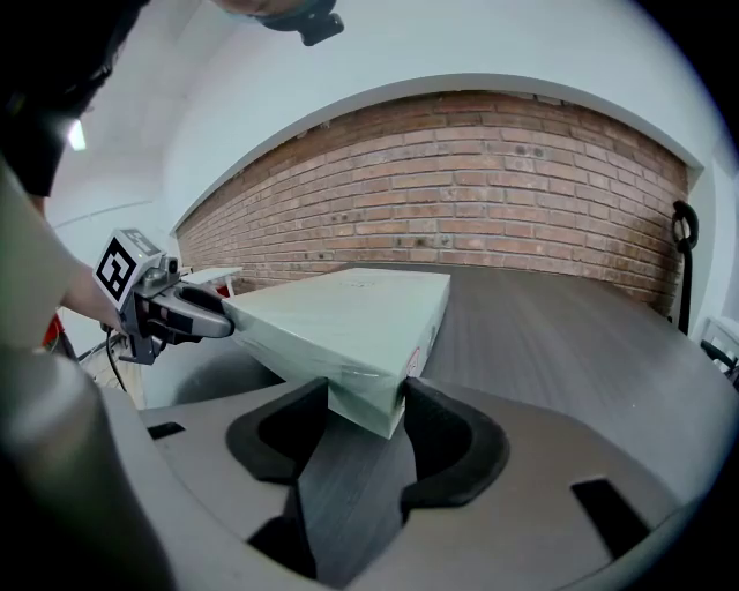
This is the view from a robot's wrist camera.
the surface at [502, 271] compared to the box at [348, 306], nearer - The box at [348, 306]
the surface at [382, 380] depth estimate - 8.5 cm
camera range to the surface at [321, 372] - 10.3 cm
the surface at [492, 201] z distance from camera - 50.4 cm
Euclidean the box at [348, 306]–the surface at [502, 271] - 63.7 cm
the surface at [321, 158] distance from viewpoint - 70.1 cm
